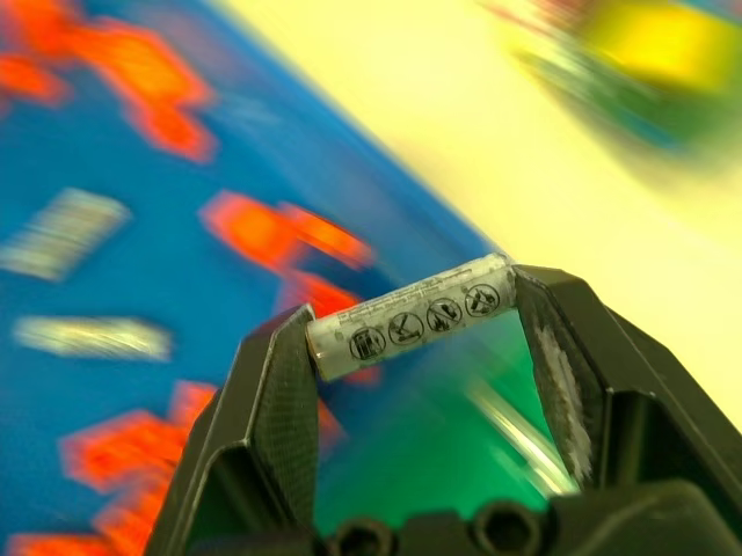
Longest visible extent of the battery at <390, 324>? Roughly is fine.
48 millimetres.
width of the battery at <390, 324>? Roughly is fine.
13 millimetres
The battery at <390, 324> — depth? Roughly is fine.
Looks like 100 millimetres.
